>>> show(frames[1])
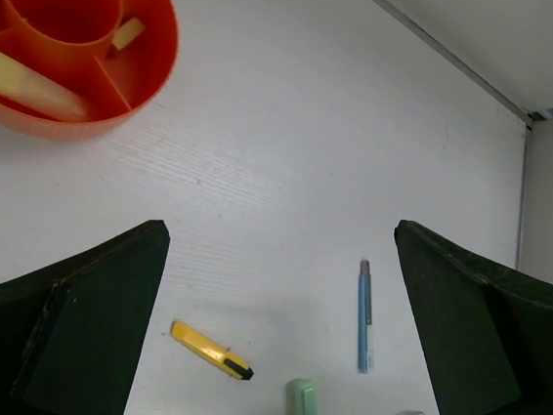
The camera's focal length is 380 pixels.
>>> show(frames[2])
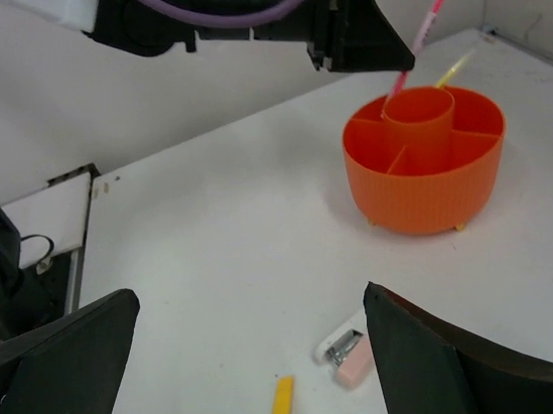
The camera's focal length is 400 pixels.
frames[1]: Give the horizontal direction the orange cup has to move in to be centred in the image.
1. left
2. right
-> 2.
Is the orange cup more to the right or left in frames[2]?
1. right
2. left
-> 1.
